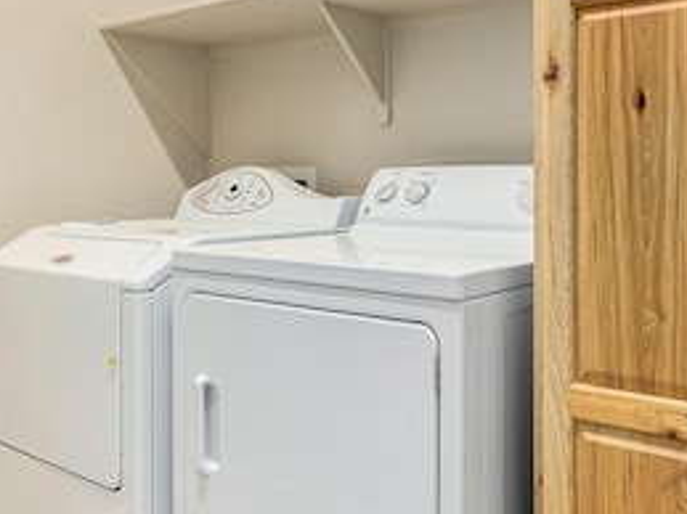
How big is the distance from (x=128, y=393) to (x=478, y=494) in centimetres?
83

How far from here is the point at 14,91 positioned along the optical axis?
2.47 meters

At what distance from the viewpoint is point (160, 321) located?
1.82 metres

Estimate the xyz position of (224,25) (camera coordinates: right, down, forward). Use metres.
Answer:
(-0.36, -0.73, 2.57)

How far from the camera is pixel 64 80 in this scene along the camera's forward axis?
8.45ft

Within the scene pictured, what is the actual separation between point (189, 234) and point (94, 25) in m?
0.88

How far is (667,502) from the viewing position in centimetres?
110

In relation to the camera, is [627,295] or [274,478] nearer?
[627,295]

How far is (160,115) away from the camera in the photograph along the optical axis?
2847 mm

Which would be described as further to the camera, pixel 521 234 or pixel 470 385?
pixel 521 234

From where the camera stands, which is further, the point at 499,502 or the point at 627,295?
the point at 499,502

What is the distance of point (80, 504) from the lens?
1.96 metres

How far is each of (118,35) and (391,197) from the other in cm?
118

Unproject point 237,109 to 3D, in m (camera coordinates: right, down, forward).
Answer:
(-0.36, -0.52, 2.92)

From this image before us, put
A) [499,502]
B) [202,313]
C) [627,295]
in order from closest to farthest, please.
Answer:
1. [627,295]
2. [499,502]
3. [202,313]

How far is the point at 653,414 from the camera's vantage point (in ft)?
3.60

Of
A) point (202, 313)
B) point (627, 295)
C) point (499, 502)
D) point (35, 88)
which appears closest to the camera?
point (627, 295)

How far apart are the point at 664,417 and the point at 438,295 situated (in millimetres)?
373

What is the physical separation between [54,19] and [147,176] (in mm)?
571

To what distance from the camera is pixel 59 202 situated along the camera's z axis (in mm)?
2590

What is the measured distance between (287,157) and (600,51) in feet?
5.67

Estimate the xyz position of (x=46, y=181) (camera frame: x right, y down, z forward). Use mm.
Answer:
(-875, -233, 2557)

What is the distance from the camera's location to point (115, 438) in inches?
72.6
